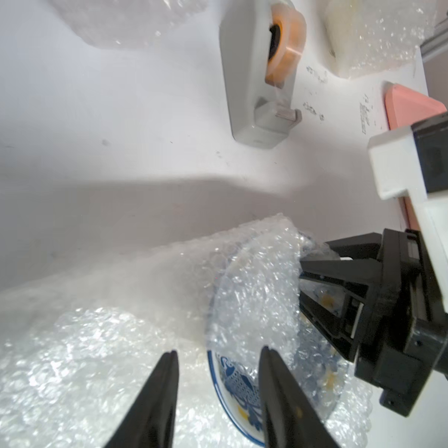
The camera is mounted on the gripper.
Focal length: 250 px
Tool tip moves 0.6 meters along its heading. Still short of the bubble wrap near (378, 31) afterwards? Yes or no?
No
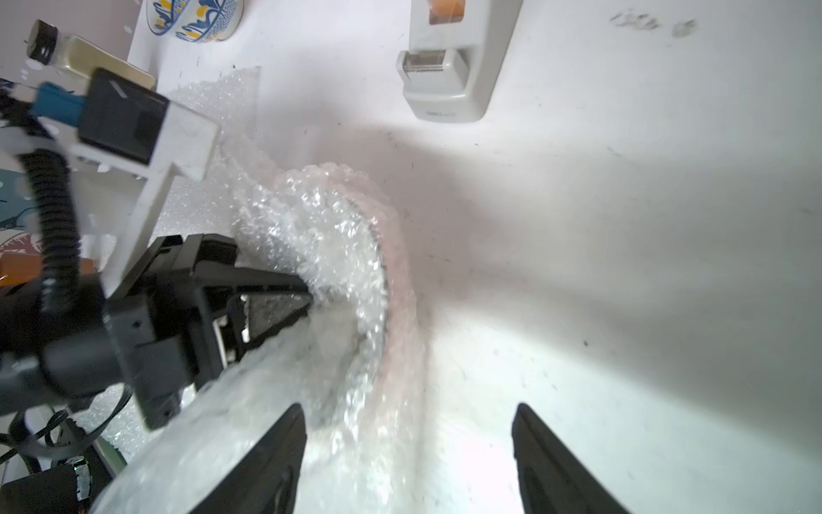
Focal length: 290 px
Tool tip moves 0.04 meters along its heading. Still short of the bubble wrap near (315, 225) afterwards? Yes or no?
Yes
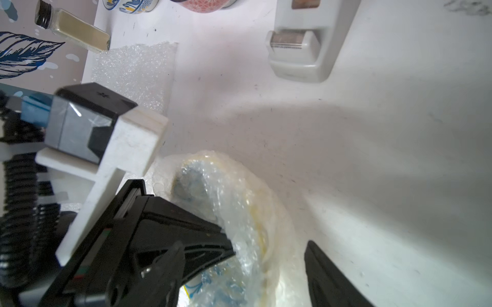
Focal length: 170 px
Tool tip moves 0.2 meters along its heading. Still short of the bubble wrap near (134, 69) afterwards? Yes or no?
Yes
